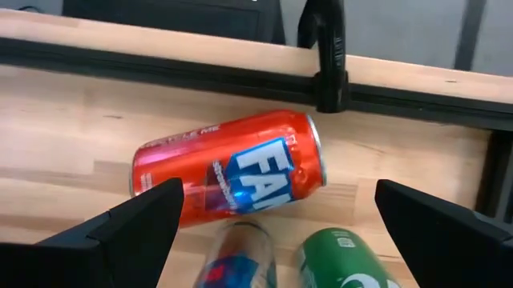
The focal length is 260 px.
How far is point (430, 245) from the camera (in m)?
0.077
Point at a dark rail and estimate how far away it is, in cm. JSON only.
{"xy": [241, 76], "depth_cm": 19.8}
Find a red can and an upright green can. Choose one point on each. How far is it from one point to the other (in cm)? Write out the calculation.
Red can: at (233, 171), depth ≈ 14.5 cm
Upright green can: at (345, 260), depth ≈ 16.9 cm
Gap across the image ≈ 9.3 cm
Depth gap = 16.9 - 14.5 = 2.4 cm
Distance = √(gap across the image² + depth gap²) = √(9.3² + 2.4²) = 9.6 cm
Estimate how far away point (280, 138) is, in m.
0.144
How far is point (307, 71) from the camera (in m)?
0.200
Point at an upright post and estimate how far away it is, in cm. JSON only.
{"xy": [329, 56], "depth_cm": 17.3}
